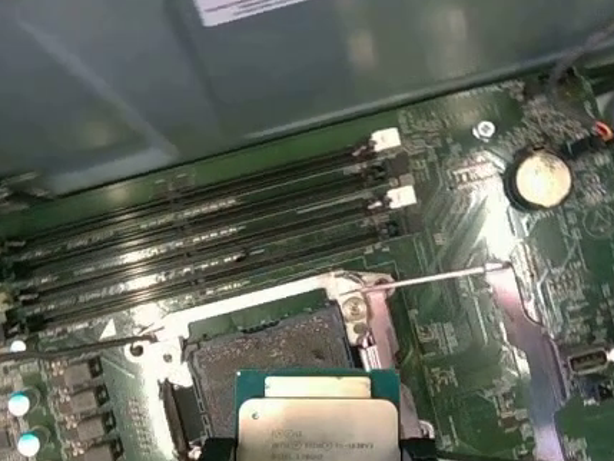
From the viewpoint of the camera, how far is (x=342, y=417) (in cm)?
14.9

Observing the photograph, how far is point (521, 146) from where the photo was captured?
0.216m

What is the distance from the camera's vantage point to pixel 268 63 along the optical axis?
0.466 feet

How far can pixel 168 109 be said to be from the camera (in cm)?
15.6

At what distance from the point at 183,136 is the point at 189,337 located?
74mm

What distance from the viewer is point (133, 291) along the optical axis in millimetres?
208

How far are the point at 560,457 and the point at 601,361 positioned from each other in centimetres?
4.0

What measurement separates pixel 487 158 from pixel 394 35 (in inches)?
3.37

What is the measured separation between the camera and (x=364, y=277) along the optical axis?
0.209 metres

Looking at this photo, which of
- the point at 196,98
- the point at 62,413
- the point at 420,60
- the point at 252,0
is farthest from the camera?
the point at 62,413

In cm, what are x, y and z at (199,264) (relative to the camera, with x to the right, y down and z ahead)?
(-4.0, 1.3, 21.0)

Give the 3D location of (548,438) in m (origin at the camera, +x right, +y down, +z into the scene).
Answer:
(0.089, 0.076, 0.209)

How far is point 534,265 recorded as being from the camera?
21.4cm

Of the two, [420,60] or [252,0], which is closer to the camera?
[252,0]

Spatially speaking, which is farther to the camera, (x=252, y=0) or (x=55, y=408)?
(x=55, y=408)

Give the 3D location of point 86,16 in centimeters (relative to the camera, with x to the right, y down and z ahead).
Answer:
(-3.8, -3.7, 9.7)

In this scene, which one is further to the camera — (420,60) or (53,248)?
(53,248)

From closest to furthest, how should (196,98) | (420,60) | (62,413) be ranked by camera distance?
(196,98) → (420,60) → (62,413)

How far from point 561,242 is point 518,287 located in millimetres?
23

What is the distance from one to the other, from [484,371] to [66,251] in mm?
161

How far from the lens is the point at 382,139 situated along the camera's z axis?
0.197 metres

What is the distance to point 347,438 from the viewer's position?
148 mm

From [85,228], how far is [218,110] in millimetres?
78
